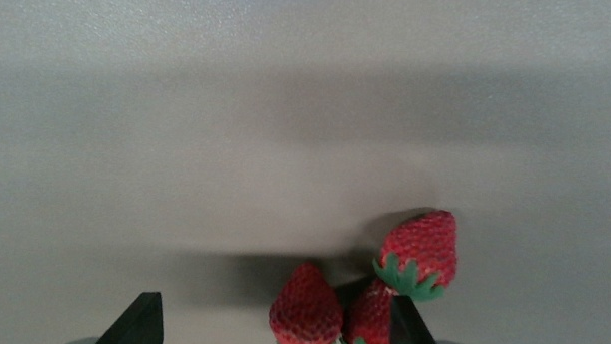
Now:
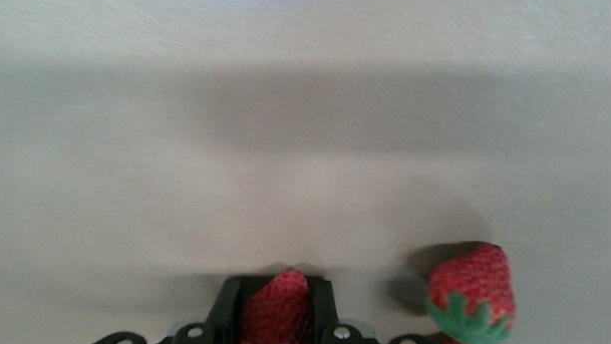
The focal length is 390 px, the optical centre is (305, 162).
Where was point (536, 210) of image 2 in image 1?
[485, 181]
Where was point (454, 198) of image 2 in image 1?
[409, 169]
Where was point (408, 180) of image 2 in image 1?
[367, 152]
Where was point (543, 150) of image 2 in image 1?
[489, 126]
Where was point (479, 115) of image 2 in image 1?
[428, 94]
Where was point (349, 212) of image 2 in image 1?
[315, 180]
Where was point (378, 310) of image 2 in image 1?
[344, 270]
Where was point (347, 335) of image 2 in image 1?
on the gripper
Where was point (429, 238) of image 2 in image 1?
[388, 205]
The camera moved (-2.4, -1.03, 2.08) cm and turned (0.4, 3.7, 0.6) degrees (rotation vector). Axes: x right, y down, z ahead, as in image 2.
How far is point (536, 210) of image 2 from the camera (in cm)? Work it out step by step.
Same point in image 1: (485, 181)
Lens distortion: small
With the camera's turn undone = (485, 181) rotated by (-0.4, -3.7, -0.6) degrees = (456, 181)
Shift in x = 456 − 536 = -80 px
Pixels from centre = 456 − 305 = 151 px
Depth = (focal length × move right − pixels from centre × move ahead) ÷ shift = (390 × (-2.4) − 151 × 2.08) ÷ (-80) = (-936 − 314.08) ÷ (-80) = -1250.08 ÷ (-80) = 15.6 cm
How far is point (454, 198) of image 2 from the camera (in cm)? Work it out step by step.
Same point in image 1: (409, 169)
Lens distortion: small
With the camera's turn undone = (409, 169) rotated by (-0.4, -3.7, -0.6) degrees = (383, 171)
Shift in x = 383 − 454 = -71 px
Pixels from centre = 383 − 305 = 78 px
Depth = (focal length × move right − pixels from centre × move ahead) ÷ shift = (390 × (-2.4) − 78 × 2.08) ÷ (-71) = (-936 − 162.24) ÷ (-71) = -1098.24 ÷ (-71) = 15.5 cm
